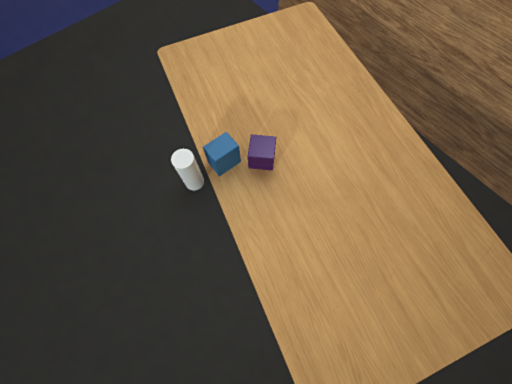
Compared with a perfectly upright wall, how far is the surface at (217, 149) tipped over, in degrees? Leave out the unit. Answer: 90
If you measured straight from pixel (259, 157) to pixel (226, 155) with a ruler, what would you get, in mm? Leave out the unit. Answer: 48
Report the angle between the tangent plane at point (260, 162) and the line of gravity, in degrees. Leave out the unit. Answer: 1
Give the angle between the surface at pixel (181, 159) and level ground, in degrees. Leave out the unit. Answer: 0
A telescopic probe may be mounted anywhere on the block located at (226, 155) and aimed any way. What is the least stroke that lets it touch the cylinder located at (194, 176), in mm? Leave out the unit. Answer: 21
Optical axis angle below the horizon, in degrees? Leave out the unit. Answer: 68
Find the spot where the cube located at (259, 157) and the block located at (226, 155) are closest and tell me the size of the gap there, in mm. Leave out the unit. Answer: 13
